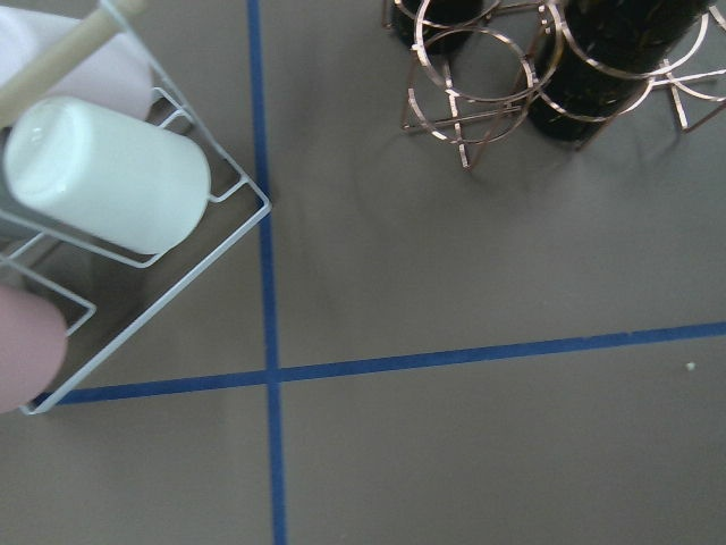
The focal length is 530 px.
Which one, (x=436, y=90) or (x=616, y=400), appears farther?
(x=436, y=90)

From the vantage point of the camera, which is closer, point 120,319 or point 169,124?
point 120,319

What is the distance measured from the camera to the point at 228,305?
0.379m

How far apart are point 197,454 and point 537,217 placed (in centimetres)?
30.1

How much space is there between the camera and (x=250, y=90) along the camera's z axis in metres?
0.409

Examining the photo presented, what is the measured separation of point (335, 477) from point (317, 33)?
337mm

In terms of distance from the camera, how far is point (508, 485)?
0.369 meters

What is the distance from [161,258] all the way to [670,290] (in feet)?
1.251

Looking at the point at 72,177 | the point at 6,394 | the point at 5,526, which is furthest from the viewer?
the point at 5,526

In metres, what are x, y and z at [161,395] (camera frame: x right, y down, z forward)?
(-0.140, 0.083, 0.365)

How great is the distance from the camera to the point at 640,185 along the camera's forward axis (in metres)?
0.415

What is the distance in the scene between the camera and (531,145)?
0.415 meters

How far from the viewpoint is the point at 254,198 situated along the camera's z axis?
0.394 meters

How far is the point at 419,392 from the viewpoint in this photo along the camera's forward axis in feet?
1.236

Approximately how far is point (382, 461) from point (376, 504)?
0.029 m

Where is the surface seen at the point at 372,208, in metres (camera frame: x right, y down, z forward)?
(0.007, -0.051, 0.398)

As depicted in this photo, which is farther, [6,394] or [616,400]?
[616,400]

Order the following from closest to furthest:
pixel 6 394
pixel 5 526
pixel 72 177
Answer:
pixel 72 177 → pixel 6 394 → pixel 5 526

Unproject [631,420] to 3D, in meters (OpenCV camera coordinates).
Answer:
(0.194, 0.105, 0.382)

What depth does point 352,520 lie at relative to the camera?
1.177 ft

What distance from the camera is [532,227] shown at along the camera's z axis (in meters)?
0.403

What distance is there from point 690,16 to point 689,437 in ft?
0.931

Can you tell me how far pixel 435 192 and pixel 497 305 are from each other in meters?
0.098
